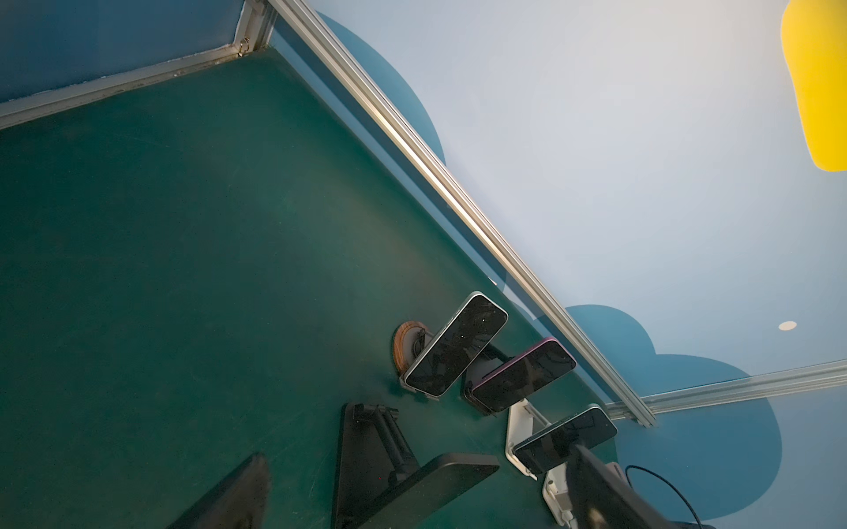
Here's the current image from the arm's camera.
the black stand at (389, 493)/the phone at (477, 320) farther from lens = the phone
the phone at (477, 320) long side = 15 cm
